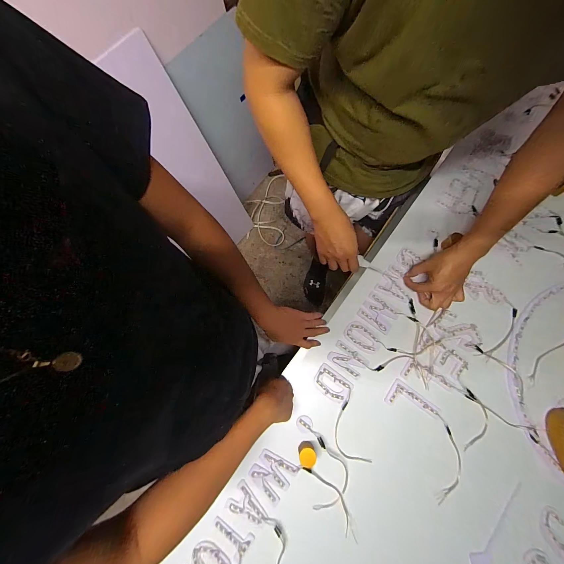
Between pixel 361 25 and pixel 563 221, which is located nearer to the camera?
pixel 361 25

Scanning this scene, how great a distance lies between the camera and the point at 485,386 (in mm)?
554

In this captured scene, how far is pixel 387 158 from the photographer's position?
504 millimetres

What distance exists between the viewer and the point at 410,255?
2.077 feet

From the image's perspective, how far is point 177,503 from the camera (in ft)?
1.032

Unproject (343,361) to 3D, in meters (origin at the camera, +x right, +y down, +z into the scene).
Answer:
(0.138, 0.177, 0.574)

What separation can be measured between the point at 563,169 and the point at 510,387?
0.435m

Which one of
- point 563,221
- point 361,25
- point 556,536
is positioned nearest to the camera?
point 361,25

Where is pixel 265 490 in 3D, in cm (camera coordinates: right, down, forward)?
(-3.2, 41.7, 51.1)

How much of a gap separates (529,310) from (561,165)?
341 mm

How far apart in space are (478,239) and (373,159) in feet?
0.849

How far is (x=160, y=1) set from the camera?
3.048ft

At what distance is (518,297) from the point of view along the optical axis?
604 mm

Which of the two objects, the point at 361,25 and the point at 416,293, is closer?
the point at 361,25

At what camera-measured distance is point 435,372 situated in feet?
1.864

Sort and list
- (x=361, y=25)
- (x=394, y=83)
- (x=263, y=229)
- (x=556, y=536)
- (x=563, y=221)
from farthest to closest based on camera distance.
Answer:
(x=263, y=229) > (x=563, y=221) > (x=556, y=536) > (x=394, y=83) > (x=361, y=25)

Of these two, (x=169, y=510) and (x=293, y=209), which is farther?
(x=293, y=209)

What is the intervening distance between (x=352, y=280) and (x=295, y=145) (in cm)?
35.2

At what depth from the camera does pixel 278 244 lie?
4.968ft

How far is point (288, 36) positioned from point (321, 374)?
569mm

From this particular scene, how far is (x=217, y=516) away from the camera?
499mm

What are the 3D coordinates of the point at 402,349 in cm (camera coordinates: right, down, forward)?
(27.2, 15.1, 57.9)

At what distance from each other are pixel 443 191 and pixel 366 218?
0.201m
